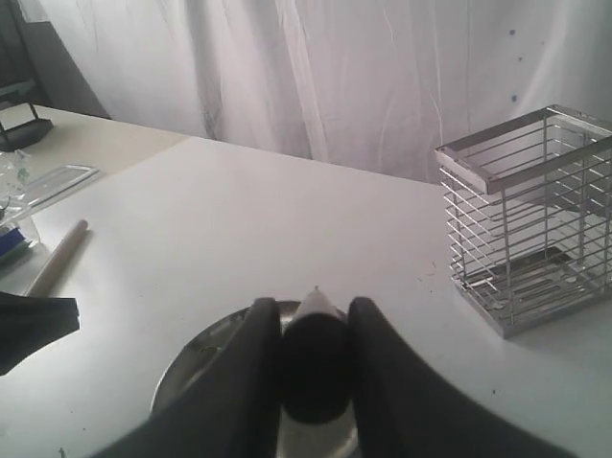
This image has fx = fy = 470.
Input: Which has the larger distance to the camera, the point at (584, 246) or the point at (35, 185)?
Output: the point at (35, 185)
Input: How far is the point at (209, 246) to the point at (35, 185)?
Output: 76.7 centimeters
Input: depth from camera for the point at (360, 233)
Output: 78.9 centimeters
Input: Note to self: check how much farther the point at (150, 166) is from the camera than the point at (85, 423).
Output: 66.1 centimeters
Input: depth from camera for the point at (209, 246)
Output: 84.2 centimeters
Input: How far does the camera sit from the point at (153, 120)?
Output: 186.8 centimeters
